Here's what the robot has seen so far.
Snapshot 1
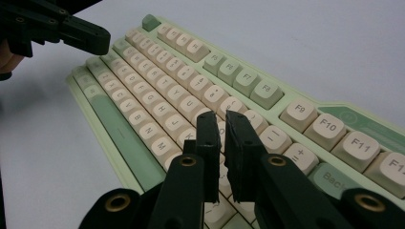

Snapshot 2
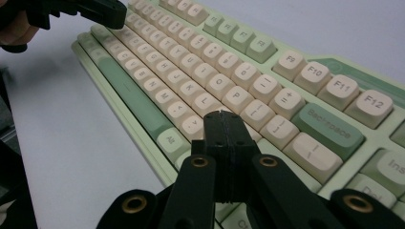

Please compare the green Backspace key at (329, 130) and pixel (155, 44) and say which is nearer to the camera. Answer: The green Backspace key at (329, 130)
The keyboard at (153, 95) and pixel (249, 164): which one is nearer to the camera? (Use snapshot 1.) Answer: Pixel (249, 164)
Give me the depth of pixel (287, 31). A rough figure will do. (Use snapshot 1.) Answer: 25 cm
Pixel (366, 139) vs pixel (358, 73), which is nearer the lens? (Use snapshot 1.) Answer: Pixel (366, 139)
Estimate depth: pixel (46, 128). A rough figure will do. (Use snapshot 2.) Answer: 21 cm
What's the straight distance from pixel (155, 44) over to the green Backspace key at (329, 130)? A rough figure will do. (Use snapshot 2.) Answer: 17 cm
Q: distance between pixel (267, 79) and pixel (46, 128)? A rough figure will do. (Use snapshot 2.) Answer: 22 cm
